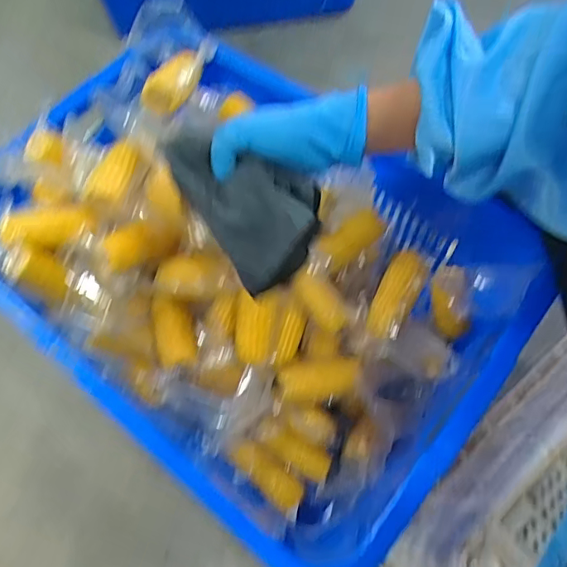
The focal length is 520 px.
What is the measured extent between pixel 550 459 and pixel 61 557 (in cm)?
60.7

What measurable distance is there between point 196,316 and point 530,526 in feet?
1.423

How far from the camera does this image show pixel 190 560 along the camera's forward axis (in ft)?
2.322

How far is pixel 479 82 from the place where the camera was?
0.368 meters

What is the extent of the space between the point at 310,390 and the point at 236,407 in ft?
0.335

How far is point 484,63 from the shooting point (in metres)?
0.362

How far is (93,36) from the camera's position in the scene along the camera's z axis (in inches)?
42.84

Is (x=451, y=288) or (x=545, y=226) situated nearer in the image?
(x=545, y=226)

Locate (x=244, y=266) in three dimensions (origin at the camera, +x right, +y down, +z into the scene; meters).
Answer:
(-0.033, -0.015, 0.433)

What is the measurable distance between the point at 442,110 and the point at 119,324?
0.440 meters

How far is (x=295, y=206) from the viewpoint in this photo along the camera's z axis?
1.423ft

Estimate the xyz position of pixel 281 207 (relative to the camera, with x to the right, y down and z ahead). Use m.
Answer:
(-0.002, -0.063, 0.428)

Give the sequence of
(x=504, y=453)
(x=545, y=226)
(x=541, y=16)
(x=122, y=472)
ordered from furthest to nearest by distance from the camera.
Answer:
(x=122, y=472)
(x=504, y=453)
(x=545, y=226)
(x=541, y=16)

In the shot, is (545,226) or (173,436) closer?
(545,226)

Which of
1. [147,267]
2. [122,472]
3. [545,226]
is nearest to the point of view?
[545,226]

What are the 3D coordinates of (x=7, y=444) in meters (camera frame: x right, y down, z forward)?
(-0.404, 0.235, 0.756)

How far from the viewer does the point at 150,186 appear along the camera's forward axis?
2.210 ft

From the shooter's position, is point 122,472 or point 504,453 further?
point 122,472

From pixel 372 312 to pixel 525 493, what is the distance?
271 mm

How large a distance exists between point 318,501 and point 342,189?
398 millimetres

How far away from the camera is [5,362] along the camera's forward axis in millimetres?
831

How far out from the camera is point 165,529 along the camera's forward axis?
2.359 feet

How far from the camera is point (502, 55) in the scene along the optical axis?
0.362 meters
